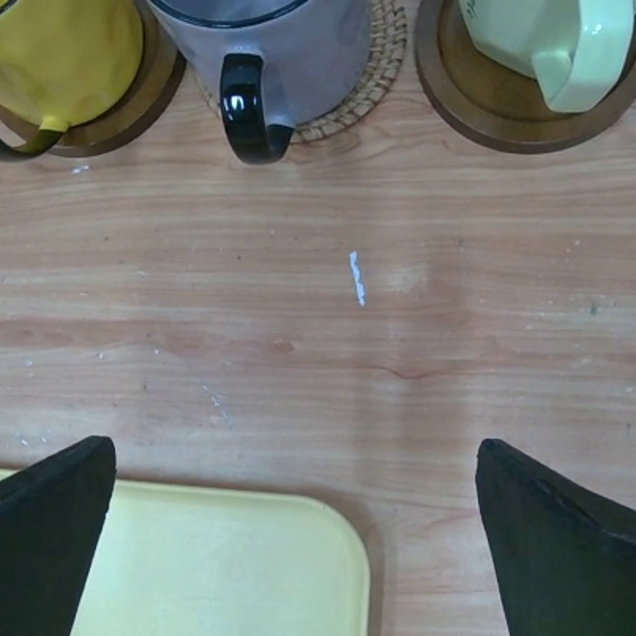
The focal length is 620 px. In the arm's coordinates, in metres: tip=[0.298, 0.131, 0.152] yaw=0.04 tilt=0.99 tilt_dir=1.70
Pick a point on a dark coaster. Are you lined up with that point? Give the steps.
Dark coaster: at (497, 106)
Spot straight below the gripper: (347, 450)
Error right in the image ≈ 0.072 m
Error up in the image ≈ 0.156 m
Image right, in the arm's axes = (cos(yaw), sin(yaw)) = (cos(0.04), sin(0.04)) = (0.999, 0.040)
Image up, in the arm's axes = (-sin(yaw), cos(yaw)) = (-0.040, 0.999)
Move = error right · image right + error up · image up = 0.072 · (0.999, 0.040) + 0.156 · (-0.040, 0.999) = (0.066, 0.159) m
Goal = tip + move = (0.298, 0.131) + (0.066, 0.159) = (0.364, 0.290) m
Distance to move = √(0.066² + 0.159²) = 0.172 m
Lined up (within 0.02 m)? 0.172 ≥ 0.02, so no
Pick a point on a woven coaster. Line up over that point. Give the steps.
Woven coaster: at (389, 46)
Spot straight below the gripper: (347, 450)
Error right in the image ≈ 0.023 m
Error up in the image ≈ 0.193 m
Image right, in the arm's axes = (cos(yaw), sin(yaw)) = (cos(0.04), sin(0.04)) = (0.999, 0.040)
Image up, in the arm's axes = (-sin(yaw), cos(yaw)) = (-0.040, 0.999)
Move = error right · image right + error up · image up = 0.023 · (0.999, 0.040) + 0.193 · (-0.040, 0.999) = (0.015, 0.194) m
Goal = tip + move = (0.298, 0.131) + (0.015, 0.194) = (0.313, 0.325) m
Distance to move = √(0.015² + 0.194²) = 0.195 m
Lined up before moving (within 0.02 m)? 0.195 ≥ 0.02, so no
